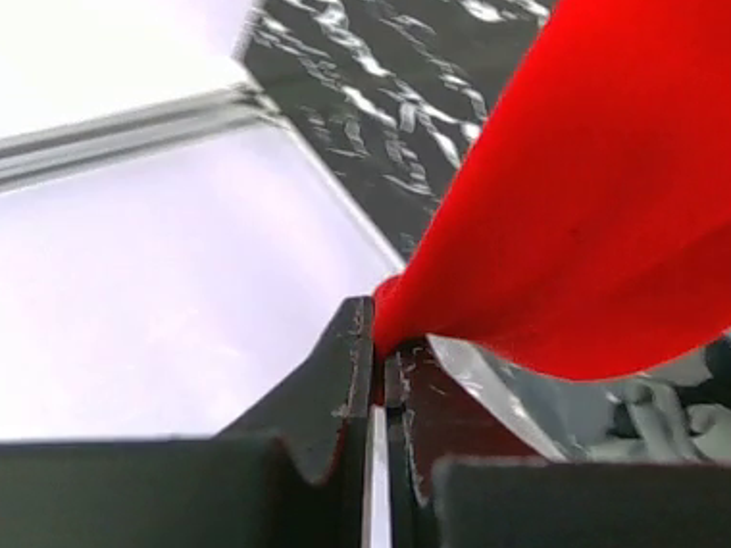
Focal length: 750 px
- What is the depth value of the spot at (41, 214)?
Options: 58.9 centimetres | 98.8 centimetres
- 58.9 centimetres
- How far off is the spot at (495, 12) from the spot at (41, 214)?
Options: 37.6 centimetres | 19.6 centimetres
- 37.6 centimetres
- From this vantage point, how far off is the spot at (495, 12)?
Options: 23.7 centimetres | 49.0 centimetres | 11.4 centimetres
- 49.0 centimetres
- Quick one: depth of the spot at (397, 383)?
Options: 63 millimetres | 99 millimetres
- 99 millimetres
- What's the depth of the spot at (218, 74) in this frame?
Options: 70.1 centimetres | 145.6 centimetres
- 70.1 centimetres
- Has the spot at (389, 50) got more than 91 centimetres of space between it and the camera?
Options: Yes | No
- No
